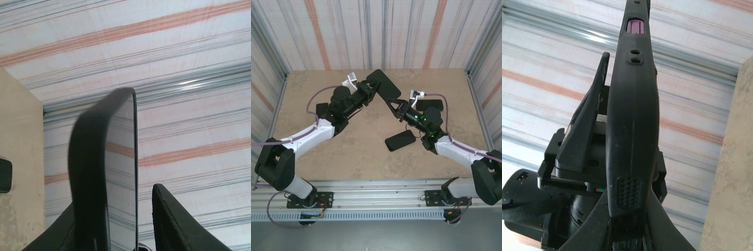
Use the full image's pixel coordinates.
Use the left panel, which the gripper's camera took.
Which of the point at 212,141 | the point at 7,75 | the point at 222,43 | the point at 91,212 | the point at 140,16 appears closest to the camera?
the point at 91,212

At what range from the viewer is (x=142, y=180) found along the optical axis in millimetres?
690

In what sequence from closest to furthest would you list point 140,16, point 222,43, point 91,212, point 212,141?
point 91,212 → point 140,16 → point 222,43 → point 212,141

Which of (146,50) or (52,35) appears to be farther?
(146,50)

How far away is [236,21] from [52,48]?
1.611 ft

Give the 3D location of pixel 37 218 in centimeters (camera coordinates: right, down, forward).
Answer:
(-25.1, 26.8, 57.6)

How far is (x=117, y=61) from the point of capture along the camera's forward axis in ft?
2.017

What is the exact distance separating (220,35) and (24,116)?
62.2cm

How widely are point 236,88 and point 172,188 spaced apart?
1.450 ft

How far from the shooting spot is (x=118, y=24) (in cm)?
48.6

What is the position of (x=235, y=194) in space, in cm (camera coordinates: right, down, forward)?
(34.6, 21.8, 64.6)

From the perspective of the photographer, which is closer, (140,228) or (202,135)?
(140,228)

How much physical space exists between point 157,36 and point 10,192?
54.4 cm

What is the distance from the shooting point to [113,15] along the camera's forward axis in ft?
1.514

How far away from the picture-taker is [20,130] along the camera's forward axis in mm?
574

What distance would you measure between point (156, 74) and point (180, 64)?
8.7cm

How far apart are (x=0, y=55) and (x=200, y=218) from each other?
0.732 m

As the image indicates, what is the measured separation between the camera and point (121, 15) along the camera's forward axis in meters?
0.465

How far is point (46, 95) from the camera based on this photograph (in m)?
0.713

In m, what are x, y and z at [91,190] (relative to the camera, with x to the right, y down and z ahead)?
(-0.011, 0.020, 0.064)

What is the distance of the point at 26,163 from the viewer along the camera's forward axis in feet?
1.886

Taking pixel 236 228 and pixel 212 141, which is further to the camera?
pixel 212 141

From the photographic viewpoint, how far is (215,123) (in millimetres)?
727
